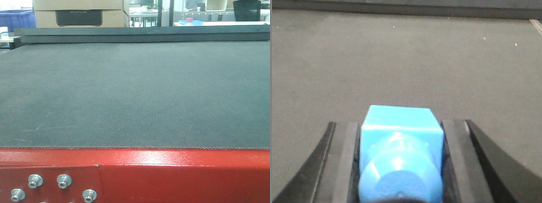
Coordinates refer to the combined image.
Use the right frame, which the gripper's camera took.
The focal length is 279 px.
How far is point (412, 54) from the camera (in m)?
0.806
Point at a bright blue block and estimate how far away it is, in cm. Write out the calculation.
Position in the image: (400, 134)
Opposite edges: (359, 154), (442, 159)
Span in pixels = √((442 - 359)² + (159 - 154)²) = 83 px
Physical span ≈ 3.0 cm
Distance = focal length × physical span / span in pixels = 279 × 3.0 / 83 = 10.1 cm
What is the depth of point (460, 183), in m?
0.083
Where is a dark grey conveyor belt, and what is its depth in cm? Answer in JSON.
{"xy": [387, 58], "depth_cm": 78.8}
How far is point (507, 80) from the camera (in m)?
0.695
